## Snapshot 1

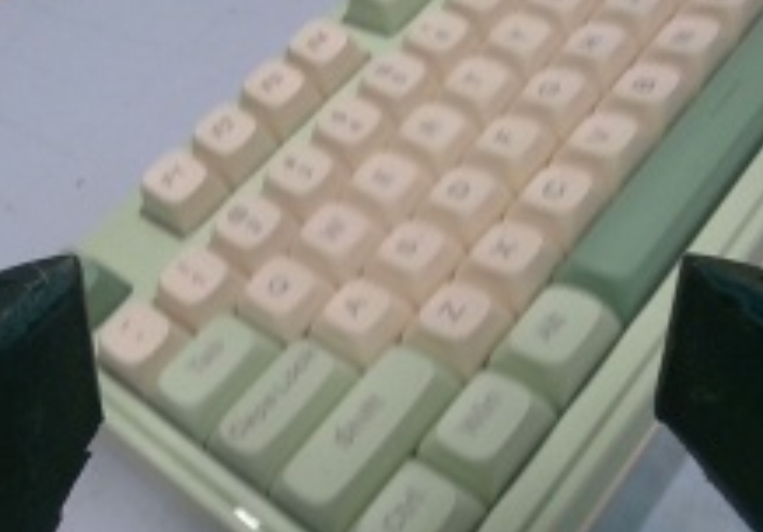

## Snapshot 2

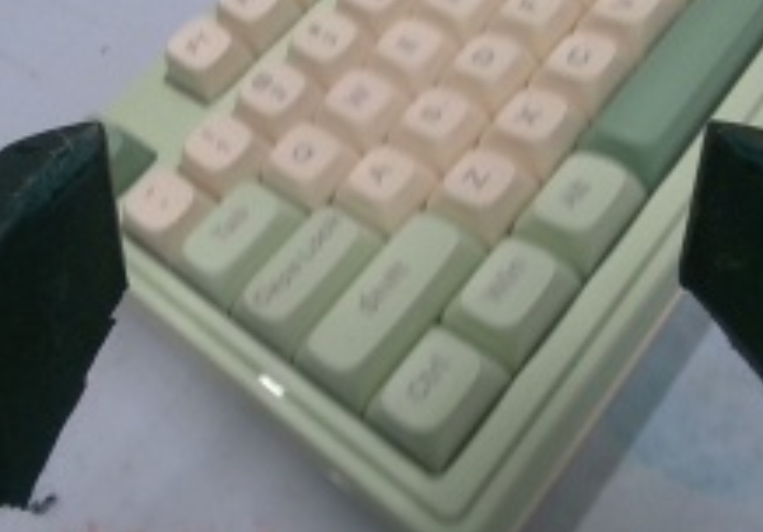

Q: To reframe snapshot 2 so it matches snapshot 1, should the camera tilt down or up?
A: up
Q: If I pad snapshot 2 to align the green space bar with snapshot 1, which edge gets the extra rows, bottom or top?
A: top
